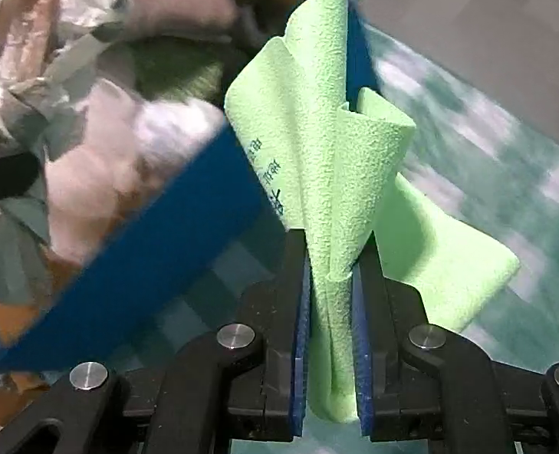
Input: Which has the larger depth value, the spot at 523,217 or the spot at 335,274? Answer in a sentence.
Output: Of the spot at 523,217 and the spot at 335,274, the one sitting further away is the spot at 523,217.
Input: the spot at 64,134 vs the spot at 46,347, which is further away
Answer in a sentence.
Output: Comparing how far the spot at 64,134 and the spot at 46,347 are from the camera, the farther is the spot at 46,347.
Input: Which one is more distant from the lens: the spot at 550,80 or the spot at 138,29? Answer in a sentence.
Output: Between the spot at 550,80 and the spot at 138,29, the one lying at greater depth is the spot at 550,80.
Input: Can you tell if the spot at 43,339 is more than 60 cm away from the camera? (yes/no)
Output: No.
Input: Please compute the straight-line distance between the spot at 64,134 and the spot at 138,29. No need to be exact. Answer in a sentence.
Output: The segment joining the spot at 64,134 and the spot at 138,29 has a length of 15 cm.
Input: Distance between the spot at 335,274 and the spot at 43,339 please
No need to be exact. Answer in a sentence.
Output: Taking depth into account, the spot at 335,274 and the spot at 43,339 are 22 cm apart.
